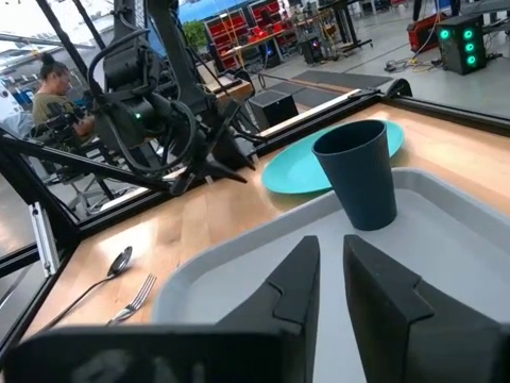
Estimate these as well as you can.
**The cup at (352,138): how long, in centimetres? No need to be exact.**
around 12 centimetres

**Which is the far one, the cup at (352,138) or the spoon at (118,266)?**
The spoon is further away.

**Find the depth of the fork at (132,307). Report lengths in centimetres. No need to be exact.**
Somewhere near 43 centimetres.

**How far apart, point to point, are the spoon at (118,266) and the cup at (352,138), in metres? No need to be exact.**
0.40 metres

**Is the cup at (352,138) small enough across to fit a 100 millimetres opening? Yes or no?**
Yes.

